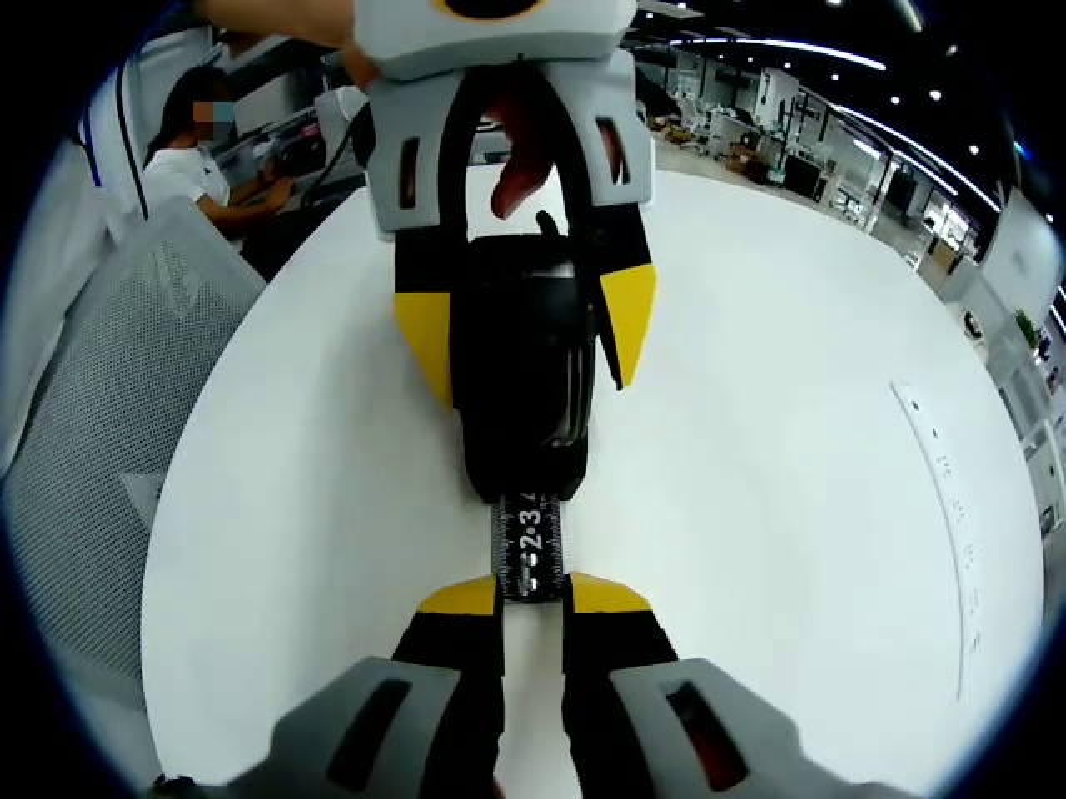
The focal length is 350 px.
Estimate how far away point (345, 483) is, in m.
0.148
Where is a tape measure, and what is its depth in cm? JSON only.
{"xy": [527, 525], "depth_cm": 12.3}
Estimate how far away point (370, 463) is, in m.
0.154
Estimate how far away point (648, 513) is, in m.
0.141
